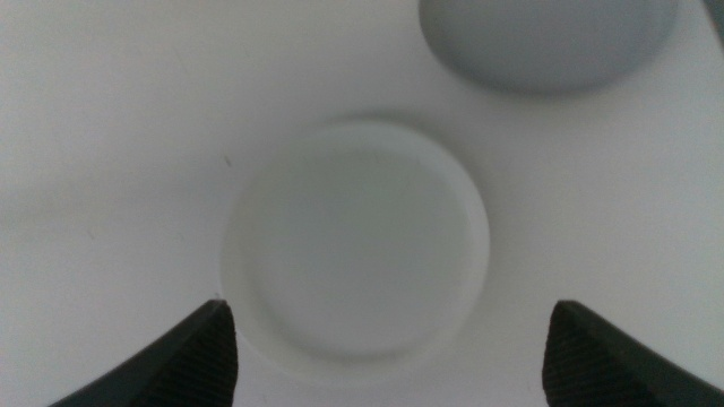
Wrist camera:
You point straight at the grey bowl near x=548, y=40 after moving thirteen centimetres to the right and five centimetres up.
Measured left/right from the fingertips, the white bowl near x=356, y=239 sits one centimetre to the left.
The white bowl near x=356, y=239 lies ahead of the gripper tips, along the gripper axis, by twenty-three centimetres.
